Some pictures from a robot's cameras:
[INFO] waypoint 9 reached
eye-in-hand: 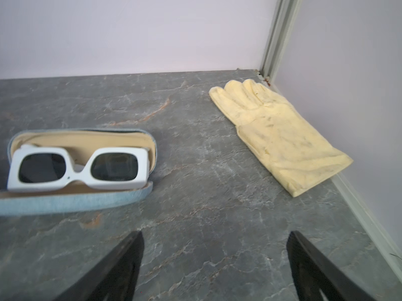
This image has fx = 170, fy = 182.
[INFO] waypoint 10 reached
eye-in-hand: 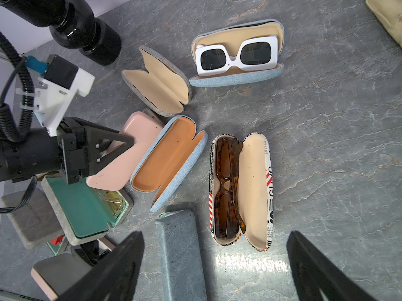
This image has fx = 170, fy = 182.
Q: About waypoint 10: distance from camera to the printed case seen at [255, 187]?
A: Around 0.253 m
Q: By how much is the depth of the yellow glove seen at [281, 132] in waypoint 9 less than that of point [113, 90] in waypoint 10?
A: 0.163 m
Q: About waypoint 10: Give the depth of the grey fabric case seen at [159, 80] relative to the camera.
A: Around 0.373 m
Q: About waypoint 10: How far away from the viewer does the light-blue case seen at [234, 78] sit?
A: Around 0.257 m
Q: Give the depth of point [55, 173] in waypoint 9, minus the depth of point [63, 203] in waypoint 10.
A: -0.149 m
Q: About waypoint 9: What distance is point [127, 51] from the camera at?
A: Around 0.358 m
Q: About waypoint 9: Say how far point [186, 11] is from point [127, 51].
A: Around 0.143 m
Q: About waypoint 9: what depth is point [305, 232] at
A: Around 0.190 m
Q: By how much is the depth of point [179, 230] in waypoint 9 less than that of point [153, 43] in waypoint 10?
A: 0.205 m
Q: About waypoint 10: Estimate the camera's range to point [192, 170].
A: Around 0.333 m
